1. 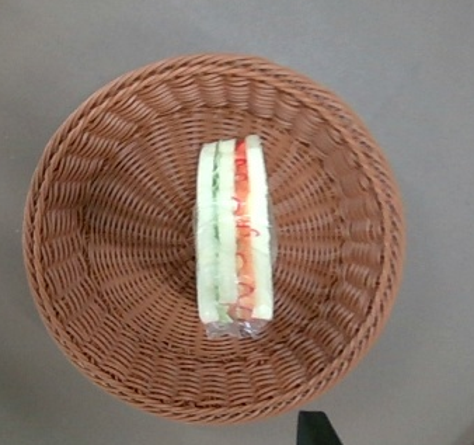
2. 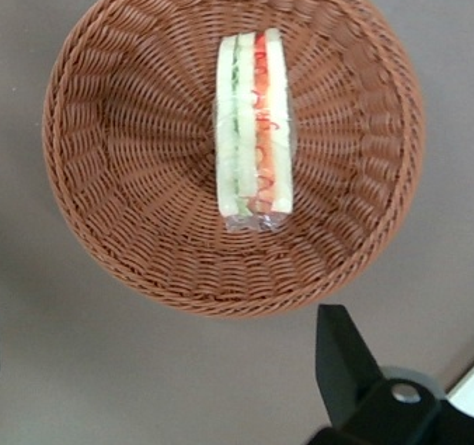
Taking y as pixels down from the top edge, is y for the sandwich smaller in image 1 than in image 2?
no
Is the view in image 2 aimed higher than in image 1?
no
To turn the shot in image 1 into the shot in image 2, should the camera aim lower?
yes
